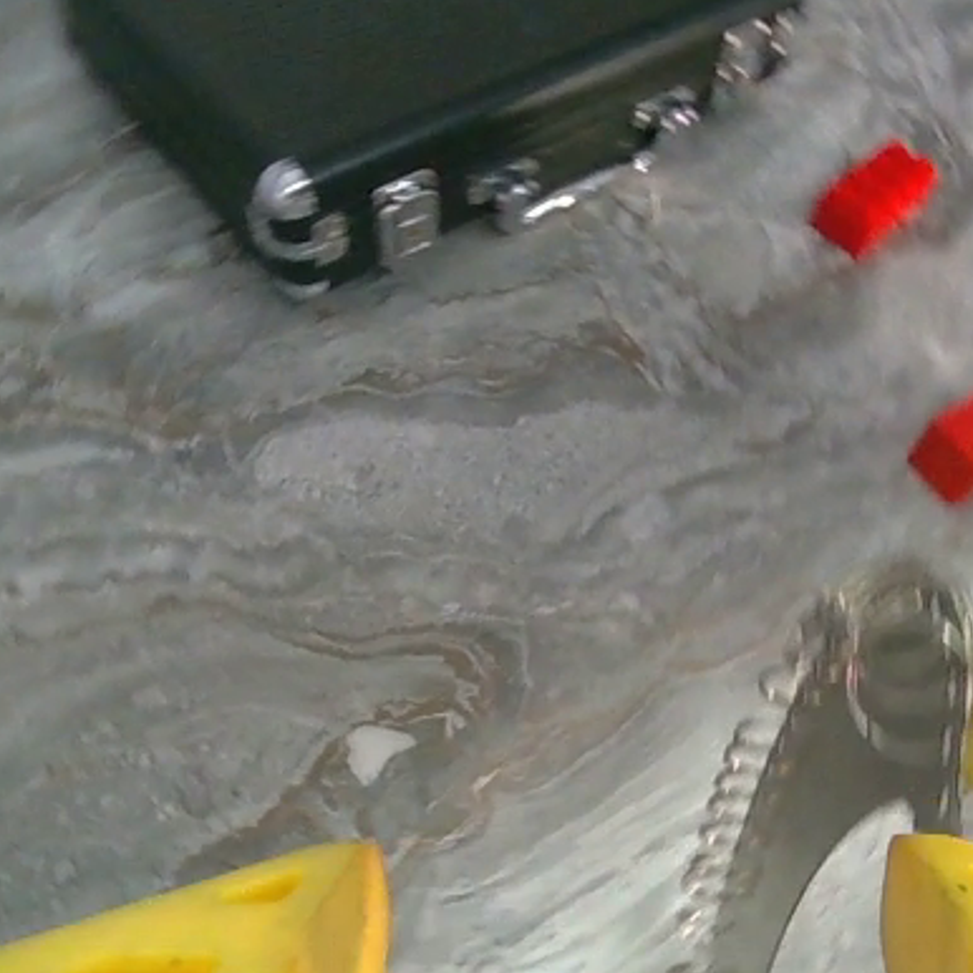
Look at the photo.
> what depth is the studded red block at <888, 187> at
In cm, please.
47.4
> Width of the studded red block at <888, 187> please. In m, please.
0.035
